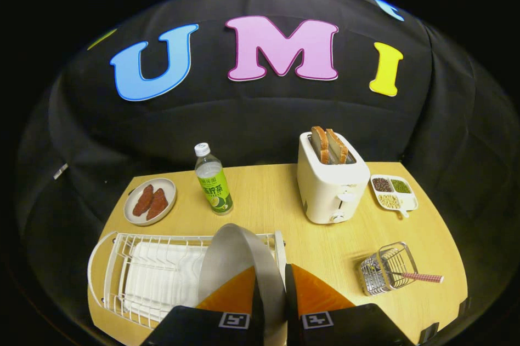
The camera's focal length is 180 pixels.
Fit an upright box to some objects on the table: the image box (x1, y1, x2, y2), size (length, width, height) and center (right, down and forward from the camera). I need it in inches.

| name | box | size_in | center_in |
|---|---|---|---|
| white toaster | [297, 132, 371, 224] | [6.7, 5.1, 6.7] | [6.2, 1.1, 15.7] |

